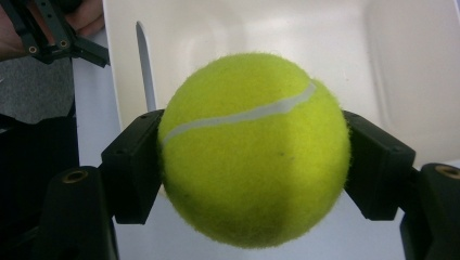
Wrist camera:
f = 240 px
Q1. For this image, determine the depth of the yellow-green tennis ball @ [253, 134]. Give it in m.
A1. Approx. 0.066 m

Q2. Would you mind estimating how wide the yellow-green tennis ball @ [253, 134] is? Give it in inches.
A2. Approx. 2.4 in

